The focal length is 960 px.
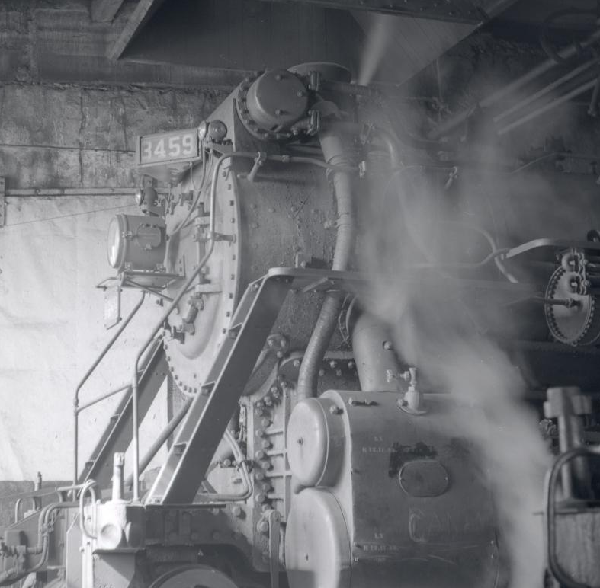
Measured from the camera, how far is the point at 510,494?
15.0ft

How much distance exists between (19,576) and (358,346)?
2666 mm

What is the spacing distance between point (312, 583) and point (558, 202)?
257cm

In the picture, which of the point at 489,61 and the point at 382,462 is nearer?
the point at 382,462

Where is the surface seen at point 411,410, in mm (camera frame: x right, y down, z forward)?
(518, 546, 4537)

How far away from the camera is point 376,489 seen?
14.2 feet

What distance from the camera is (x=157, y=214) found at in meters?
6.37

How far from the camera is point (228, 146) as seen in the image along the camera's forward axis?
5.41 m

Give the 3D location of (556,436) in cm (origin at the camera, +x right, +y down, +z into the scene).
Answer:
(132, 73, 503)

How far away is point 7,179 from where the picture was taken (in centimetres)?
907

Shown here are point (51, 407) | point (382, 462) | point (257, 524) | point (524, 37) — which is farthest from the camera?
point (524, 37)

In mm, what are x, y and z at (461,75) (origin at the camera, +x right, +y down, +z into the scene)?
(1710, -2315, 10247)

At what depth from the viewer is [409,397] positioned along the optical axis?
4555 mm

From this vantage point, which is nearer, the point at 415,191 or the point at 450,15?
the point at 415,191

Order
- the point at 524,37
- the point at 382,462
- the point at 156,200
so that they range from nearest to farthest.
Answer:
the point at 382,462, the point at 156,200, the point at 524,37

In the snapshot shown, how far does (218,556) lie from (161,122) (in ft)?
17.3

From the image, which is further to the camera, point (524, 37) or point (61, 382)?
point (524, 37)

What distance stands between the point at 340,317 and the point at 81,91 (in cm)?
506

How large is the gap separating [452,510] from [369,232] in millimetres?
1606

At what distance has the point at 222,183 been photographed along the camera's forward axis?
543 centimetres

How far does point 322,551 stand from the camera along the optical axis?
14.4 ft

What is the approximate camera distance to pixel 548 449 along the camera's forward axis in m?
4.95

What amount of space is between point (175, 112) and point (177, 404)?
289 cm
